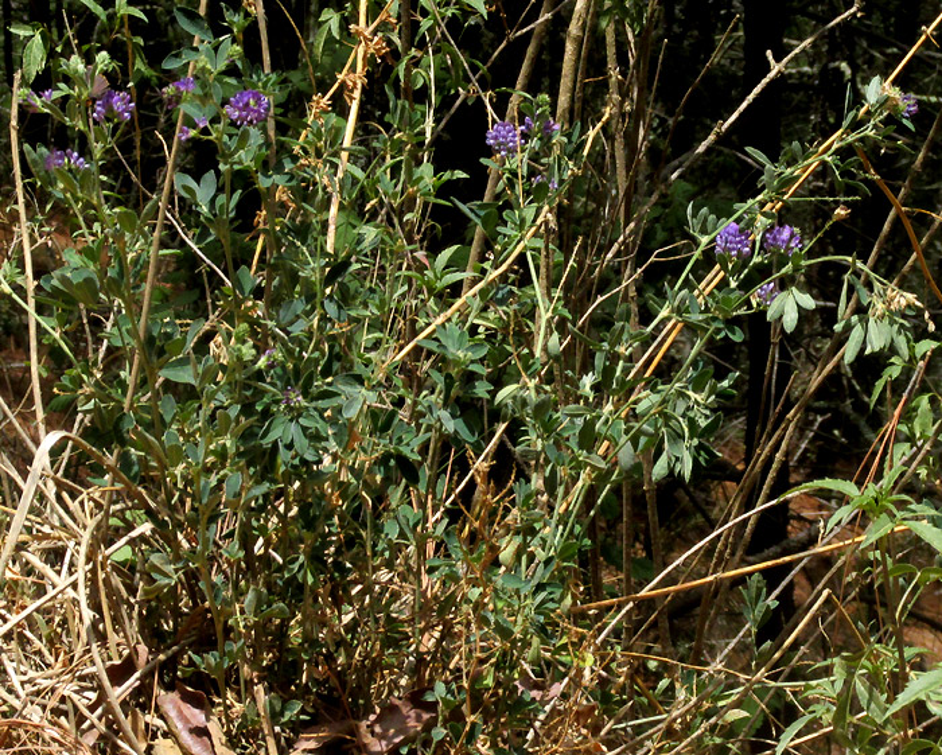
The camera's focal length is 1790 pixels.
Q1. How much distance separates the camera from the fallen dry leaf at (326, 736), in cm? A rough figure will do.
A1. Roughly 102 cm.

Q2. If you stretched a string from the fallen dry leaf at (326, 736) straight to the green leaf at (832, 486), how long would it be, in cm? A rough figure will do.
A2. It's about 32 cm.

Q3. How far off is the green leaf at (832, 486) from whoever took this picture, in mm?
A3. 986 mm, roughly.

